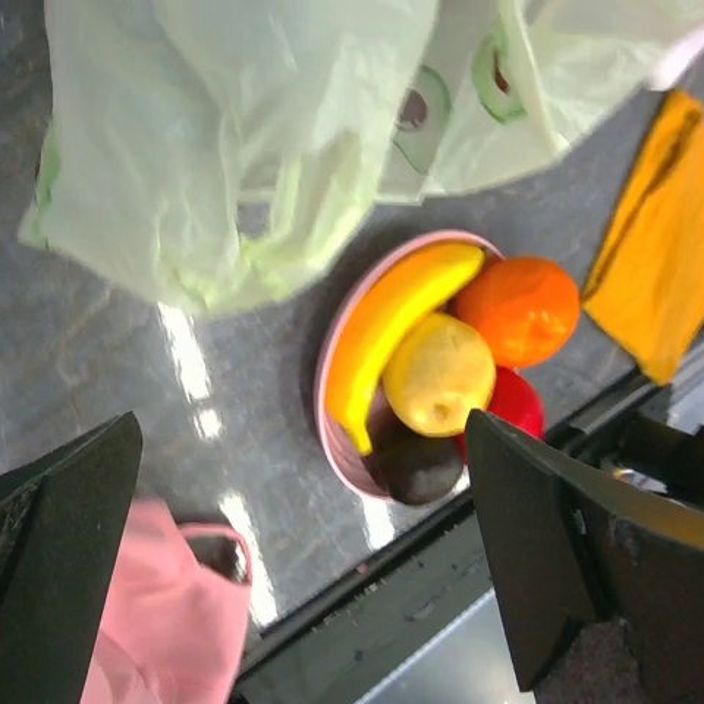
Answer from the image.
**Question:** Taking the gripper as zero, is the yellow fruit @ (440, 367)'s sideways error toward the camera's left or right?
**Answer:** Right

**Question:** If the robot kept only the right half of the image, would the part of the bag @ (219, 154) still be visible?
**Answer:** No

